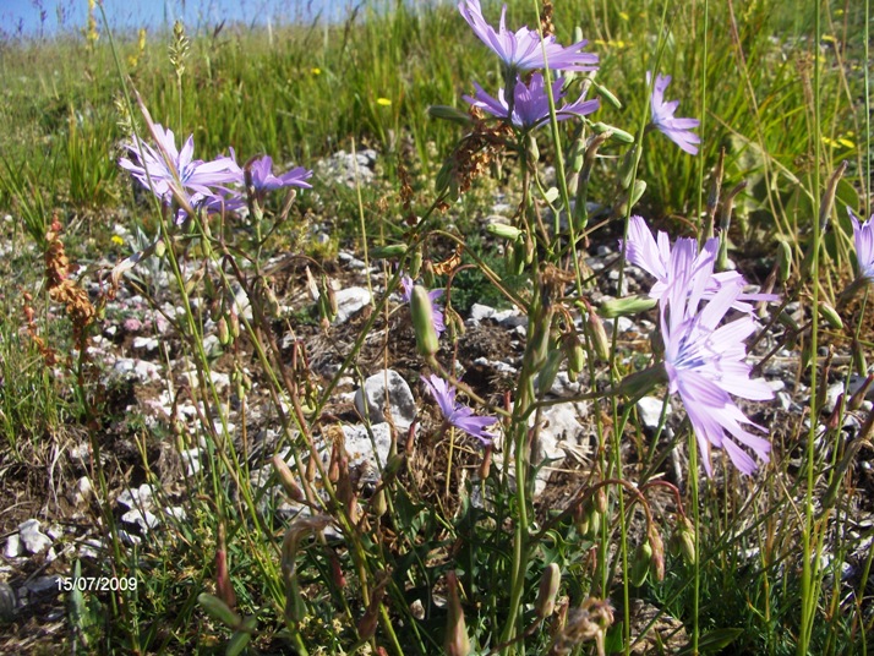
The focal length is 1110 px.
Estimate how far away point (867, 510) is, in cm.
39.0
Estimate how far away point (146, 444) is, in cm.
44.2
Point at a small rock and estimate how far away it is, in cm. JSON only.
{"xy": [384, 393], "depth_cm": 44.9}
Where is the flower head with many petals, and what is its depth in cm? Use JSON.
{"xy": [711, 357], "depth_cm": 23.8}
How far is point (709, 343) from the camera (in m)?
0.241
